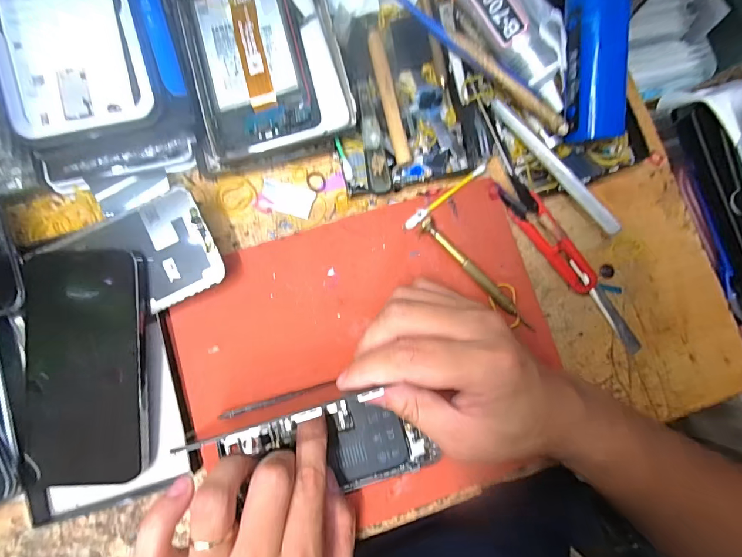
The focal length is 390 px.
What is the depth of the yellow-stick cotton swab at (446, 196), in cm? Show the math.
Edge pixels: (404, 229), (486, 163)
Actual size across the view ≈ 7.7 cm
Size in the image = sqrt((486 - 404)^2 + (229 - 163)^2) = 105 px
Depth = focal length * actual size / size in the image = 390 * 7.7 / 105 = 28.6 cm
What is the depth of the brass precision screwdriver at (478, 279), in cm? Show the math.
Edge pixels: (424, 221), (532, 330)
Actual size across the view ≈ 11.1 cm
Size in the image = sqrt((532 - 424)^2 + (330 - 221)^2) = 153 px
Depth = focal length * actual size / size in the image = 390 * 11.1 / 153 = 28.3 cm
